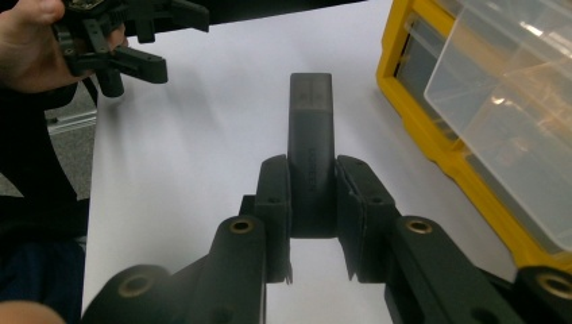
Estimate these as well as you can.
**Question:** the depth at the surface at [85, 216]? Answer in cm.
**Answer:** 40.8

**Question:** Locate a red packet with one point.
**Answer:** not in this picture

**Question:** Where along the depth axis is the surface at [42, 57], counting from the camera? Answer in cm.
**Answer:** 27.5

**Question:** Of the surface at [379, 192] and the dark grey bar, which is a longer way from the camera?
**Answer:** dark grey bar

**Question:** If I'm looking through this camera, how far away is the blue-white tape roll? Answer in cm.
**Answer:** not found

